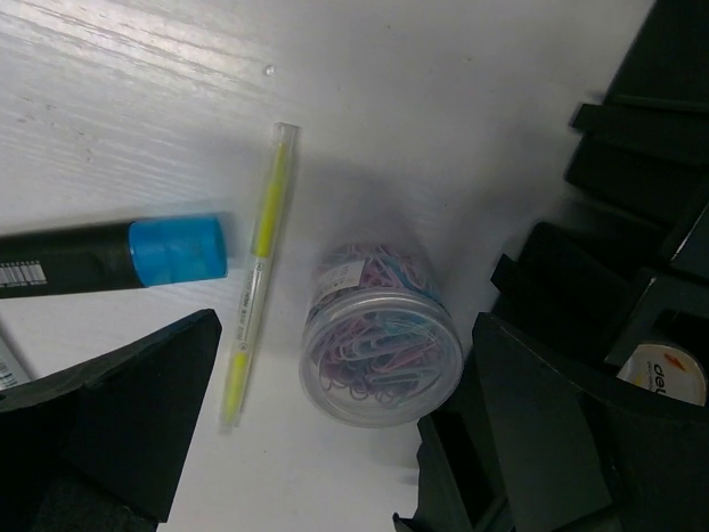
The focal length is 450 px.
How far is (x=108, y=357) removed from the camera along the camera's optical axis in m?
0.102

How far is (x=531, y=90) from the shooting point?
177mm

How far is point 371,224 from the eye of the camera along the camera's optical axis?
0.633 feet

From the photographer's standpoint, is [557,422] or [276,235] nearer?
[557,422]

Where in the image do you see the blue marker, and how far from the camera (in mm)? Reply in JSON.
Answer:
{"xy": [102, 260], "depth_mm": 171}

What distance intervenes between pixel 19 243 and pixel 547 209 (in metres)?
0.216

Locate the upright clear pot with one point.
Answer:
(380, 359)

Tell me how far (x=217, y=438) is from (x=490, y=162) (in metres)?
0.191

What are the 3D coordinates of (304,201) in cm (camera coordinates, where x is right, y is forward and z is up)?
(-2.0, 18.5, 2.7)

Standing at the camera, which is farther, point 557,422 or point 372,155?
point 372,155

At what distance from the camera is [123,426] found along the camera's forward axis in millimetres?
94

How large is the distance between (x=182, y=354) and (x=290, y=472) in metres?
0.155

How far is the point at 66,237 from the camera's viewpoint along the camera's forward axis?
17.0cm

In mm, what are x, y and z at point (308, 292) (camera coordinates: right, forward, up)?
(-21, 203, -12)

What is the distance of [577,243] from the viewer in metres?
0.174

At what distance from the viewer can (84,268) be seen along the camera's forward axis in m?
0.172

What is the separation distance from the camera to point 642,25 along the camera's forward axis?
170 mm

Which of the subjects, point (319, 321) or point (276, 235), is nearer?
point (319, 321)

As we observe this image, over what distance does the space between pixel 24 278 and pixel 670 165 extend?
23.0 centimetres
